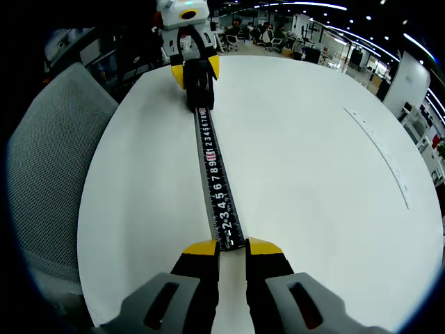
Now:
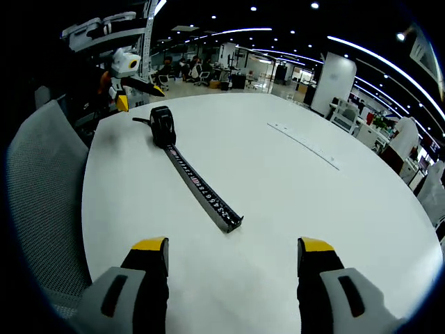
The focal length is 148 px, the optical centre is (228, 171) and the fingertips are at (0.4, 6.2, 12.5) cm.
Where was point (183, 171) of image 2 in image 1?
[200, 140]
